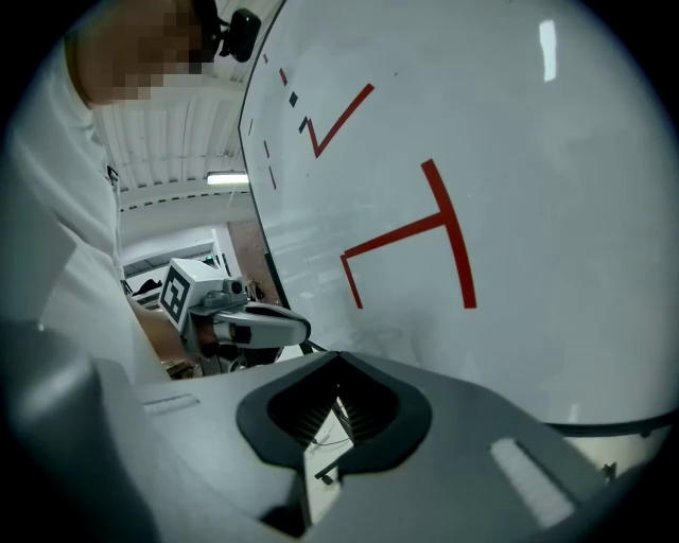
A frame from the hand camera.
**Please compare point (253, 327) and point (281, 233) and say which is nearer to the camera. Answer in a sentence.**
In the depth comparison of point (253, 327) and point (281, 233), the closer one is point (253, 327).

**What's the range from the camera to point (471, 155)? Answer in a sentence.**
Judging by eye, point (471, 155) is 0.076 m from the camera.

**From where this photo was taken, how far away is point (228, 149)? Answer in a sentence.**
From where the picture was taken, point (228, 149) is about 1.501 m away.

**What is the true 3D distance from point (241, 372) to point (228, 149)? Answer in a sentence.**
Measured in 3D, the distance from point (241, 372) to point (228, 149) is 2.556 m.

